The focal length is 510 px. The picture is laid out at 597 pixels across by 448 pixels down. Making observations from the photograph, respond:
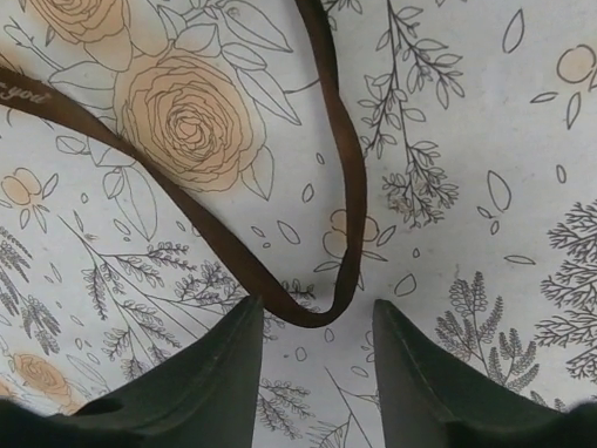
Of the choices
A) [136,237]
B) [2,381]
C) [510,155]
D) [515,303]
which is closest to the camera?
[510,155]

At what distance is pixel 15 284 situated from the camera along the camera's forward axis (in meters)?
0.20

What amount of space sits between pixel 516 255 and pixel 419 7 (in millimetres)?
64

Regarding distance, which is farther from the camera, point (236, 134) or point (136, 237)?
point (136, 237)

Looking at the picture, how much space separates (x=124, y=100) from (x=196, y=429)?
3.78 inches

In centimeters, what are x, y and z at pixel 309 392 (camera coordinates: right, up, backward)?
(0.4, -6.1, -18.0)

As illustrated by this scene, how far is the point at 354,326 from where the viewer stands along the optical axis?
6.13 inches

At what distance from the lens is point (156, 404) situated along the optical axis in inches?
2.86

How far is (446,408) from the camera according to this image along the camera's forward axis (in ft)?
0.22

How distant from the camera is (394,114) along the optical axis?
0.12 metres

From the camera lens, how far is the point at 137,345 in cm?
19.5

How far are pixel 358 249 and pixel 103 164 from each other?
0.255 ft

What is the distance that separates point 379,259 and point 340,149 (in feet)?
0.11

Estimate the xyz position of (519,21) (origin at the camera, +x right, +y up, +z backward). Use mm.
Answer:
(43, 40, -97)

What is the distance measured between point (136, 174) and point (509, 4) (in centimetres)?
10.6

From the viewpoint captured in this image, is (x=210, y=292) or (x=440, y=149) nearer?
(x=440, y=149)

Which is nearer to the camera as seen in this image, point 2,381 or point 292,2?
point 292,2

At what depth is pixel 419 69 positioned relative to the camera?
0.11m

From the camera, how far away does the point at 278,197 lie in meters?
0.14

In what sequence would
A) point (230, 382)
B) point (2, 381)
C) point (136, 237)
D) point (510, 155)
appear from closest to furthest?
point (230, 382) < point (510, 155) < point (136, 237) < point (2, 381)

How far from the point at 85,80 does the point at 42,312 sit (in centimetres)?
10.7

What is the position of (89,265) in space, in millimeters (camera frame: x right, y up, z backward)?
(-72, -15, -178)

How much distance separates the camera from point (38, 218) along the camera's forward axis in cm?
17.2
